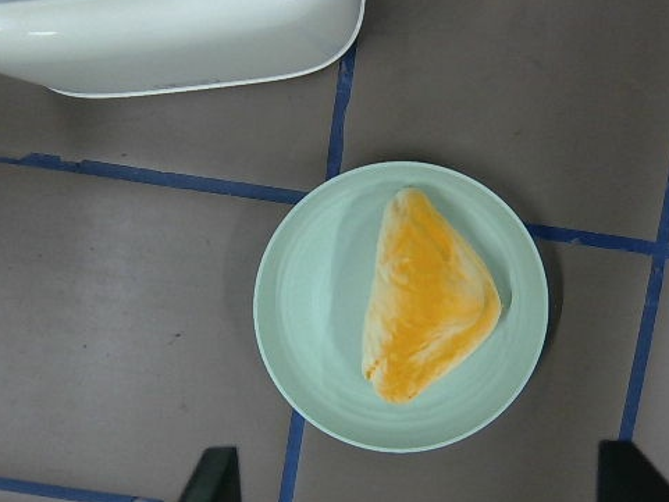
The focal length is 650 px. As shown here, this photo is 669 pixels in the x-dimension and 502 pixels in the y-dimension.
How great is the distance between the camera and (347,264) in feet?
1.486

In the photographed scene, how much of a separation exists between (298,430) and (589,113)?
0.305m

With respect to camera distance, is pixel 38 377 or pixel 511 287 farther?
pixel 38 377

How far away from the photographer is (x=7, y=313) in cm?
47.5

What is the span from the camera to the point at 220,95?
449 millimetres

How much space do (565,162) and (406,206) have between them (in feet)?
0.393

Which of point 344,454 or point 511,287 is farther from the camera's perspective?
point 344,454

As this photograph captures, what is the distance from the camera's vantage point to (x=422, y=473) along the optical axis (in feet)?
1.556

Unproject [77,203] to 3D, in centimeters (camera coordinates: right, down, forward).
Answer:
(-18.0, -3.3, 46.3)

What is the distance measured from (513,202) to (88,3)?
294 mm

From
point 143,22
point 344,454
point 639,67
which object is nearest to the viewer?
point 143,22

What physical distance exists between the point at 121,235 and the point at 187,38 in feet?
0.669

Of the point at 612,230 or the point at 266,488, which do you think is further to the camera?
the point at 266,488

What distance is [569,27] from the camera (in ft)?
1.414

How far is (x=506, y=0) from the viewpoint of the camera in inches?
16.97

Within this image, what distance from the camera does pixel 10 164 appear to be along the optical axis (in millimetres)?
462

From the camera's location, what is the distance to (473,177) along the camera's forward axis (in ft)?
1.467

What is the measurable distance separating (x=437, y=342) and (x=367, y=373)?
0.052 m

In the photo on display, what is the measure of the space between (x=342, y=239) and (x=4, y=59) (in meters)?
0.230

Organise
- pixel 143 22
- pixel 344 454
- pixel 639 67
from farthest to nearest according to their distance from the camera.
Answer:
pixel 344 454, pixel 639 67, pixel 143 22

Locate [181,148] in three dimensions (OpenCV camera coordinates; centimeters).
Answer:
(-10.6, -7.2, 45.5)

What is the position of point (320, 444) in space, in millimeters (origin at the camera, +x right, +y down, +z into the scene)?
(-10, 140, 475)

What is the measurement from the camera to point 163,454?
19.00 inches
